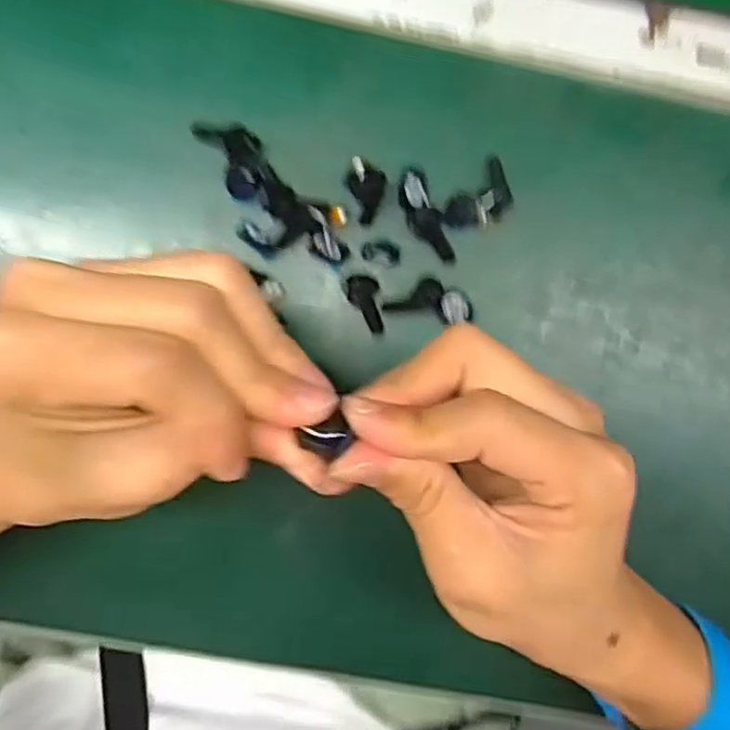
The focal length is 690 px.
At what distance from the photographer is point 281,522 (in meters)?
0.395

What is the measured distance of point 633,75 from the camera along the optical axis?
1.022 feet

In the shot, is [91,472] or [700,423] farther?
[700,423]

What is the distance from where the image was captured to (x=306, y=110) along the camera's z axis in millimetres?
324

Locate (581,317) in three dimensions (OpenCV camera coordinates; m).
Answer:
(0.104, -0.024, 0.319)

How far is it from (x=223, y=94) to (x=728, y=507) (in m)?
0.307

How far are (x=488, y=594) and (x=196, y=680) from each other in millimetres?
326

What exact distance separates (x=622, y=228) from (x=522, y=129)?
68 millimetres

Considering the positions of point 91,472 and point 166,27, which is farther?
point 166,27

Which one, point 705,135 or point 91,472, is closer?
point 91,472

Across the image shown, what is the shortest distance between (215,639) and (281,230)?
21.7 centimetres

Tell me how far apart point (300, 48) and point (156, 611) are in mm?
288

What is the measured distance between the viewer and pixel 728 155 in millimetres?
308

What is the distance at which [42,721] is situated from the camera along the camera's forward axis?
479 millimetres

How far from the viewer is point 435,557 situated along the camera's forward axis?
0.219 meters

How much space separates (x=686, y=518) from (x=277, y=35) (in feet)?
0.984

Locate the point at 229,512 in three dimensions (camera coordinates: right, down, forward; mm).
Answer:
(-70, 77, 389)

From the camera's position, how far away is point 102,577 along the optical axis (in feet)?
1.196

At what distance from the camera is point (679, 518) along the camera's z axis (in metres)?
0.324

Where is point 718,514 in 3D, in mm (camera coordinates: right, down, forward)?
(169, 70, 320)

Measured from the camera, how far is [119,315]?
0.180 metres
